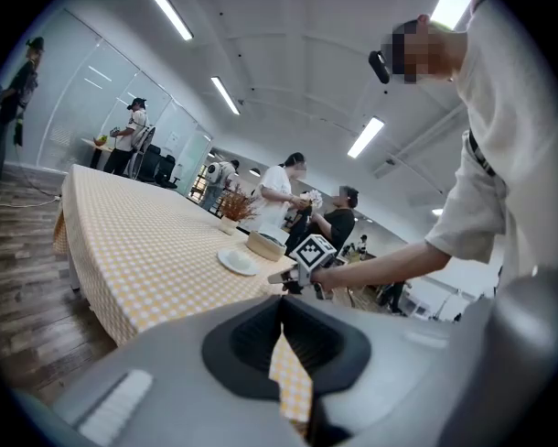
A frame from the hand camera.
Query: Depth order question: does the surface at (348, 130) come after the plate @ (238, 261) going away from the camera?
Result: yes
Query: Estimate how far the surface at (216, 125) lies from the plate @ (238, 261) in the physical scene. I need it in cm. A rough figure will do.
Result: 503 cm
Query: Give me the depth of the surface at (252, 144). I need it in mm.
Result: 3940 mm
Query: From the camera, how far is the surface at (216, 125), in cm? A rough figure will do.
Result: 373 cm
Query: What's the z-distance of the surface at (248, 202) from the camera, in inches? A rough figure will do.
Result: 28 in
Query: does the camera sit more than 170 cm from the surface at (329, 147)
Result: yes
